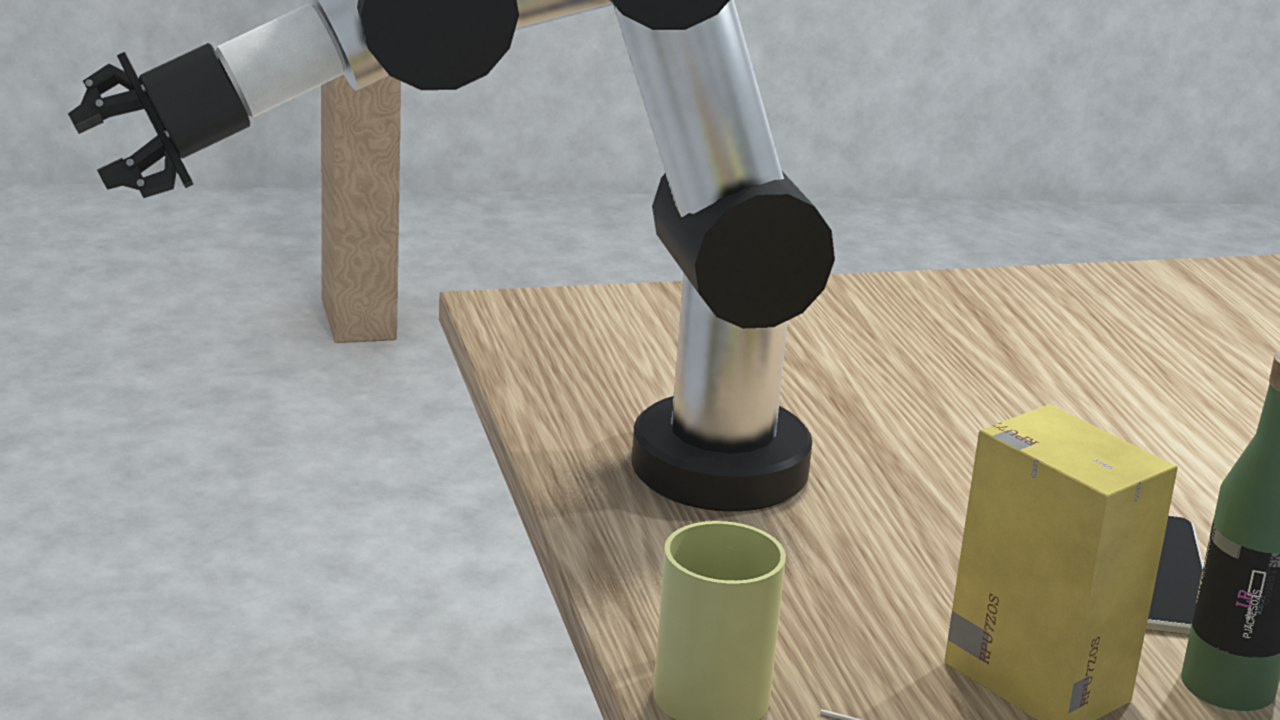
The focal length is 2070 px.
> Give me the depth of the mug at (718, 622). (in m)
1.22 metres
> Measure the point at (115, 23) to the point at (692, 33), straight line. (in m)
2.62 metres
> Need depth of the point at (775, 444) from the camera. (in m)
1.52 metres
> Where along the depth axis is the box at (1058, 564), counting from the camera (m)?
1.24 metres
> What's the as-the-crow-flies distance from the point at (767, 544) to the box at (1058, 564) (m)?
0.17 metres
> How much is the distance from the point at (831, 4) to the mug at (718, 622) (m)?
2.82 metres
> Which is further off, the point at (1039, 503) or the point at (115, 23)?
The point at (115, 23)
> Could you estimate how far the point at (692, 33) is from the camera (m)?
1.36 metres
